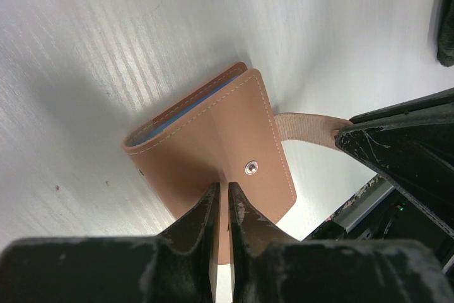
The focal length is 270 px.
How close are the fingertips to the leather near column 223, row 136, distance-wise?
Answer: ~0.029 m
